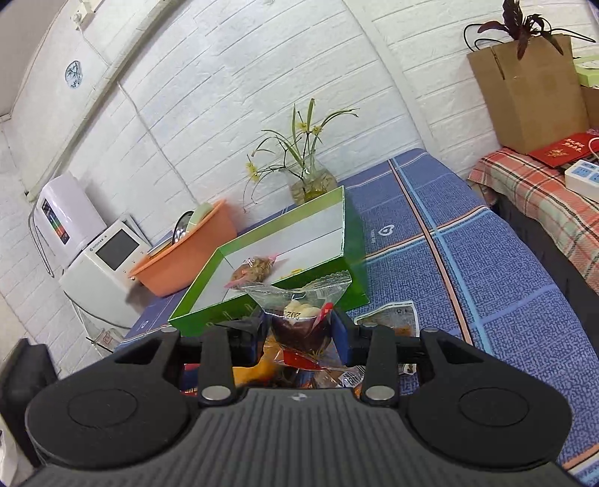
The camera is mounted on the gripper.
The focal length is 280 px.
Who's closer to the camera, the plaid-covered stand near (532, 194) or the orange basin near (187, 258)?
The plaid-covered stand
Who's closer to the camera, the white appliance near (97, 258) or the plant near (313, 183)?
The plant
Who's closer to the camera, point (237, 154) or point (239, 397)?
Point (239, 397)
